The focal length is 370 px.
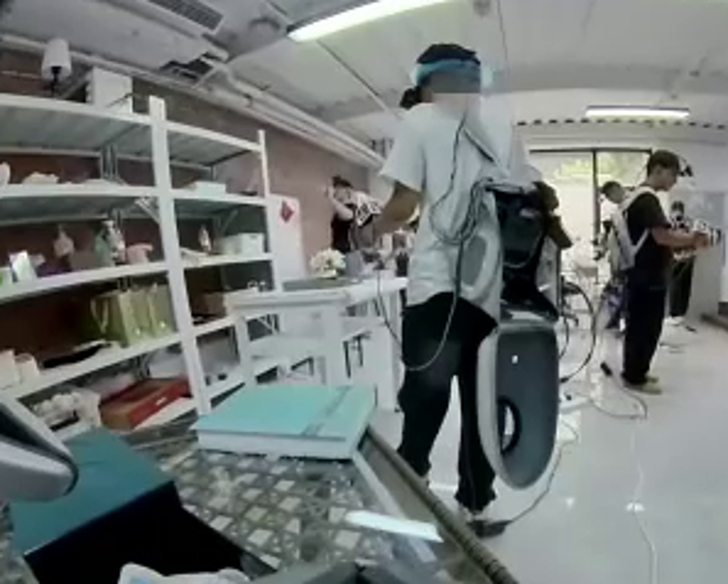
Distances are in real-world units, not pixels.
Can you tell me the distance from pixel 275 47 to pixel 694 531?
4.039 metres

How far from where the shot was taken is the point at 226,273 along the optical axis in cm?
325.9

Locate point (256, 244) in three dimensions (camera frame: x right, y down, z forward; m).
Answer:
(-0.824, -0.384, 2.845)

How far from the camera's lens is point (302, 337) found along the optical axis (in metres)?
1.642

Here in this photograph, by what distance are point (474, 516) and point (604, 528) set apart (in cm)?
48.5

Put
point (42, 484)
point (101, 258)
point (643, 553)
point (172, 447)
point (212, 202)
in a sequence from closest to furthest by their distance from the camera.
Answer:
1. point (42, 484)
2. point (172, 447)
3. point (643, 553)
4. point (101, 258)
5. point (212, 202)

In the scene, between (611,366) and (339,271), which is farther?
(611,366)

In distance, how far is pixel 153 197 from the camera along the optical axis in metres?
2.026

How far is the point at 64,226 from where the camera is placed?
1.995 m

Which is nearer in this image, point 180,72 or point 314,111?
point 180,72

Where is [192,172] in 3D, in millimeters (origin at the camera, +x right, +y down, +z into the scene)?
(-1427, -1050, 3022)

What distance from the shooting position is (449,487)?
4.486 ft

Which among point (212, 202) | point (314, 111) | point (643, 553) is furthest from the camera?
point (314, 111)

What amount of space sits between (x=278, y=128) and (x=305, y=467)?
14.514 feet

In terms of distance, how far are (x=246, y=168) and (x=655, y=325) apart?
3.659 metres

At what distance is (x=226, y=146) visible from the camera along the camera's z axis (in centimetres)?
274.4

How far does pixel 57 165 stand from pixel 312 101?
319.8 cm

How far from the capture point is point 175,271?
6.911 feet

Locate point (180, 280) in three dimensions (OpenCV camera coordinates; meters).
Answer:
(-1.109, -0.100, 2.142)

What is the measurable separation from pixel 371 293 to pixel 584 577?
1.377 m

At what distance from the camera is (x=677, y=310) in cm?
412.9

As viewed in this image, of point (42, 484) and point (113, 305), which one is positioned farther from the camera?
point (113, 305)

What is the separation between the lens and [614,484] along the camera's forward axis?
121.5 cm
